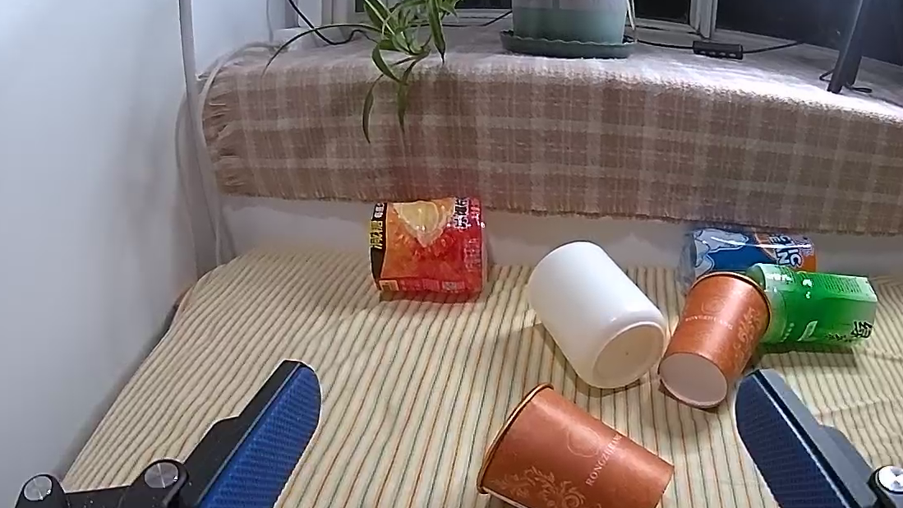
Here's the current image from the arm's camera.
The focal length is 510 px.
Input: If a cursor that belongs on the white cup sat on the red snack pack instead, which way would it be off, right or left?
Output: left
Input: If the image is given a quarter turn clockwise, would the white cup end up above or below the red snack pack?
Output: below
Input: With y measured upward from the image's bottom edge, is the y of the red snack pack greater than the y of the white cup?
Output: yes
